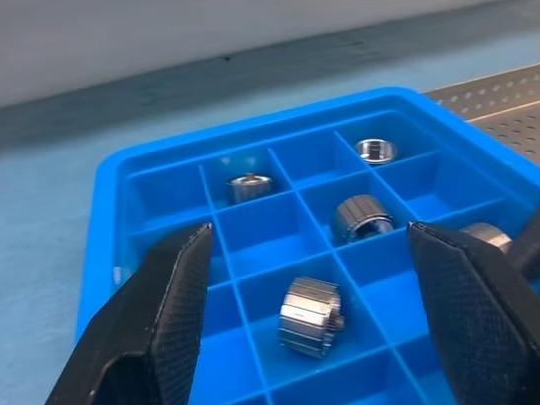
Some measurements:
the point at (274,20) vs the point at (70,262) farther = The point at (274,20)
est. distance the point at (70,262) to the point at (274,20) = 425 mm
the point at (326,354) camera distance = 184 mm
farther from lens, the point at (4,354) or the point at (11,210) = The point at (11,210)
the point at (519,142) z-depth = 307 mm
